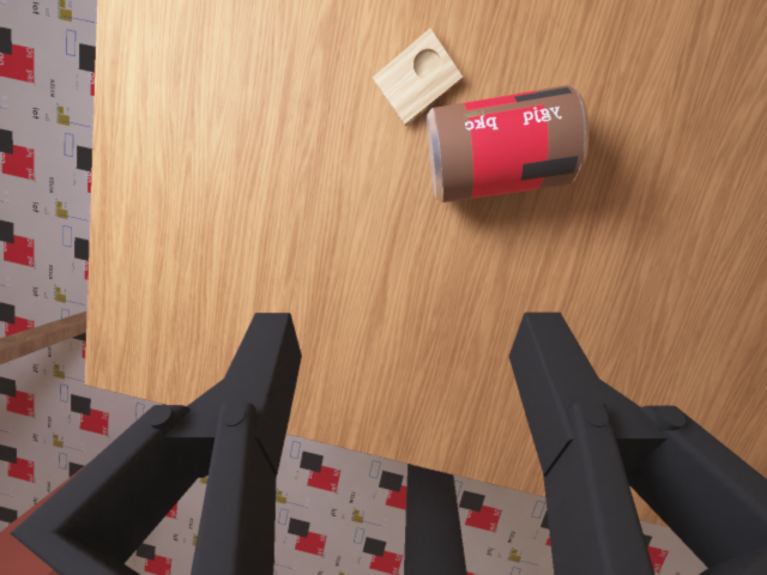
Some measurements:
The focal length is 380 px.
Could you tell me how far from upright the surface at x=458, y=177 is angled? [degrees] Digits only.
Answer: 56
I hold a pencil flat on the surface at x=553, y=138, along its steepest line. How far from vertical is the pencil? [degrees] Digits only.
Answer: 85
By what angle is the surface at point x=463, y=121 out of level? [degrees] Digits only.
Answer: 30
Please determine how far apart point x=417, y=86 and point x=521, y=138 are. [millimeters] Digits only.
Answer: 112
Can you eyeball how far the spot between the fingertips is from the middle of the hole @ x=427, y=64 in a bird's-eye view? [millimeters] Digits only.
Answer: 154
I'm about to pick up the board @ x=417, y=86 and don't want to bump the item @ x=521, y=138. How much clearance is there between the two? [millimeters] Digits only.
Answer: 16
